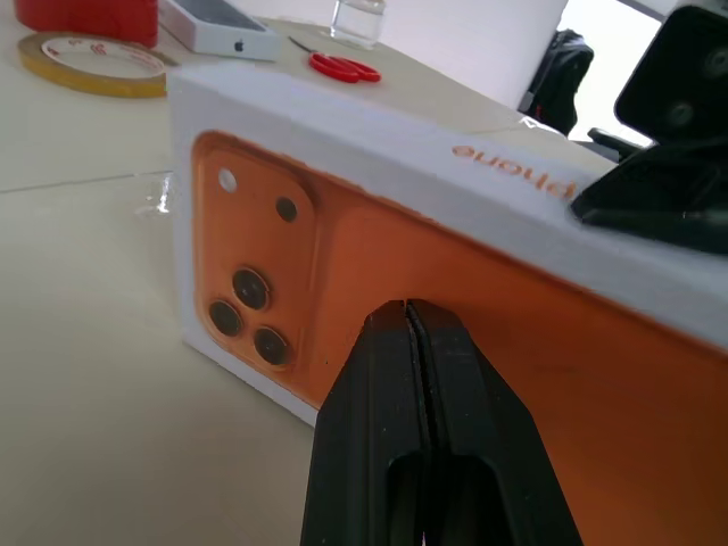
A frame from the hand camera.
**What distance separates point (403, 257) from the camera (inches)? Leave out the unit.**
4.1

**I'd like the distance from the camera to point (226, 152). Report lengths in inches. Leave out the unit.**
4.6

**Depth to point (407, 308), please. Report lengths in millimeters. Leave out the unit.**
102

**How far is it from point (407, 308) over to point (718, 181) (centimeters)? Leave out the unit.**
6.7

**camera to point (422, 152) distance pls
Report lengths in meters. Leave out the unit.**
0.104

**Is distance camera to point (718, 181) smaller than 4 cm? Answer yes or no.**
No.

